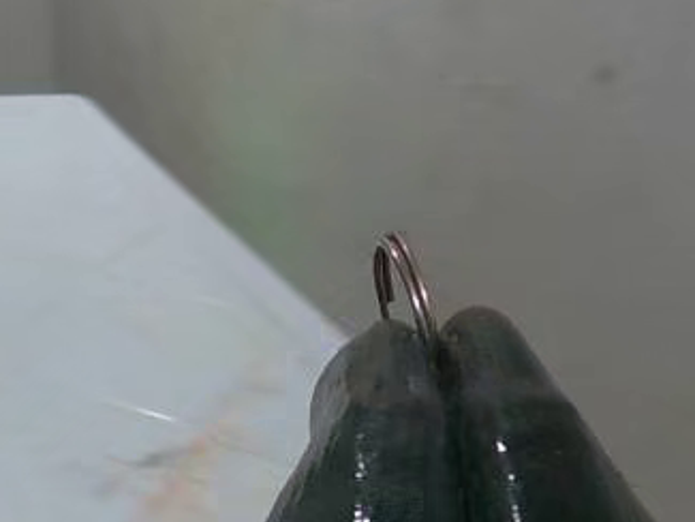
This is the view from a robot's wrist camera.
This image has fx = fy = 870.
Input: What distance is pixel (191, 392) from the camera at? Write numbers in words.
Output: Thirty-seven centimetres.
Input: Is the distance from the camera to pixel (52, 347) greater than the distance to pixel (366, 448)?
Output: Yes.
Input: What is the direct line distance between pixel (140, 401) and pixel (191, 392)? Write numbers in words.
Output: Two centimetres.
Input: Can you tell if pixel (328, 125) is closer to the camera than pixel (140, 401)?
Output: No.
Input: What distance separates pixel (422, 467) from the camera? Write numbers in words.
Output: Seven centimetres.
